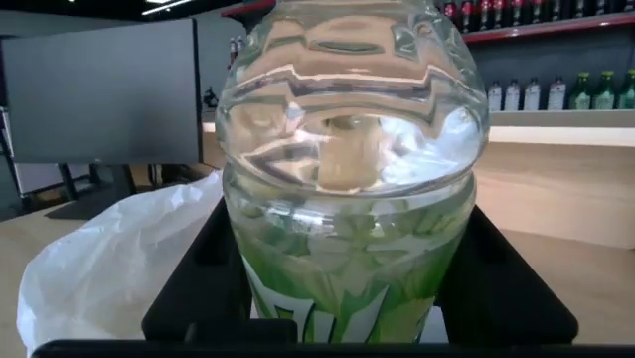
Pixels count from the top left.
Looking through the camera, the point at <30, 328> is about 243 mm away.
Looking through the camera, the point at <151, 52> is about 670 mm away.
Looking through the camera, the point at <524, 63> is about 1752 mm away.
